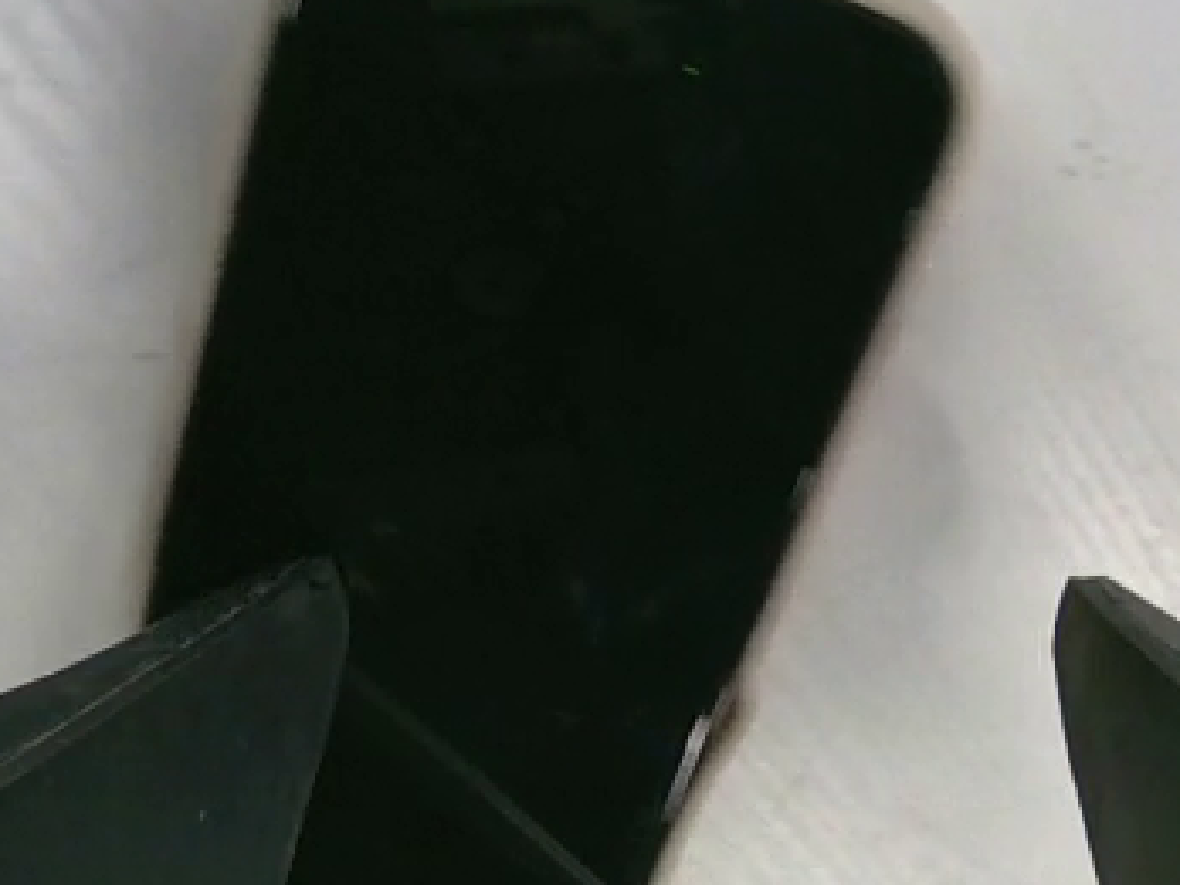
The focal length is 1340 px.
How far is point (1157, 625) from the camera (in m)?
0.12
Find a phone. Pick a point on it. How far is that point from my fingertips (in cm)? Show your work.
Where the fingertips would meet: at (690, 599), depth ≈ 14.9 cm
Phone: at (588, 184), depth ≈ 14.7 cm
Forward = object depth − fingertip depth = 14.7 − 14.9 = -0.2 cm
Right of the fingertips ≈ -1.1 cm
Down from the fingertips ≈ -4.6 cm
Distance = √(forward² + right² + down²) = √((-0.2)² + (-1.1)² + (-4.6)²) = 4.7 cm
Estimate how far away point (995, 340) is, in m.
0.17
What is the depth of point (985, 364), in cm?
16.7
